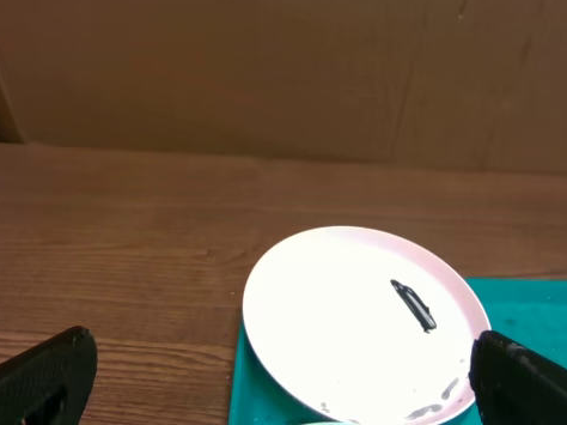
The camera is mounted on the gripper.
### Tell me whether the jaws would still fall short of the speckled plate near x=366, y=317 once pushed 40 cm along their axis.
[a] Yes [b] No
b

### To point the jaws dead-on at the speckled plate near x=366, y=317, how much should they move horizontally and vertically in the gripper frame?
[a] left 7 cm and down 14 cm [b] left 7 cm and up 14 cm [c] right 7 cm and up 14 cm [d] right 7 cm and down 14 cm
d

